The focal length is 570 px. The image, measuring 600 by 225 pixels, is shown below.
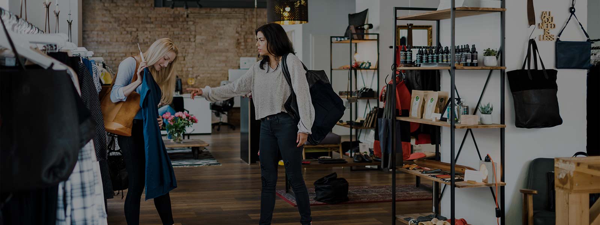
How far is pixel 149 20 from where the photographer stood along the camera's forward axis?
1415cm

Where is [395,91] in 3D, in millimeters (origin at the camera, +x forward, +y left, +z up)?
(3994, -676, 149)

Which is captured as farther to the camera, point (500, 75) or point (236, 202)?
point (236, 202)

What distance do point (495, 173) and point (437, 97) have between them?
63 centimetres

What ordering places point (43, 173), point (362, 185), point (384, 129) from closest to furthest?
point (43, 173) < point (384, 129) < point (362, 185)

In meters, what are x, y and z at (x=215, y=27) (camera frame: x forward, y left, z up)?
(14.54, 2.18, 2.18)

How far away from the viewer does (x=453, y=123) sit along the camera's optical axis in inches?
136

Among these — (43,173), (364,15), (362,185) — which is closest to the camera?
(43,173)

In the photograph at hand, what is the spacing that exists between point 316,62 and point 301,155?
822 centimetres

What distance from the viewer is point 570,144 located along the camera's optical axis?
3850 mm

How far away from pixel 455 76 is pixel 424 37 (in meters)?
4.66

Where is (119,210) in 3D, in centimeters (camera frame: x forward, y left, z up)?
(500, 160, -86)

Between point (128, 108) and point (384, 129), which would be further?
point (384, 129)

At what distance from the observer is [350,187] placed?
238 inches

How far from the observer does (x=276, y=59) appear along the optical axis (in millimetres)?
3621

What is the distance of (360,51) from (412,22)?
876mm

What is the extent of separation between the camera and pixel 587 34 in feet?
12.2

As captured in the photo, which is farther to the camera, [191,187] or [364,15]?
[364,15]

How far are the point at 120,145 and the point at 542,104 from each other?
262cm

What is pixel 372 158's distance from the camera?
692 cm

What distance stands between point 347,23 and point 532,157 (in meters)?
8.63

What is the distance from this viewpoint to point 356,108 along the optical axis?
26.3ft

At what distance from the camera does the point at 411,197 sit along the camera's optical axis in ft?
18.0
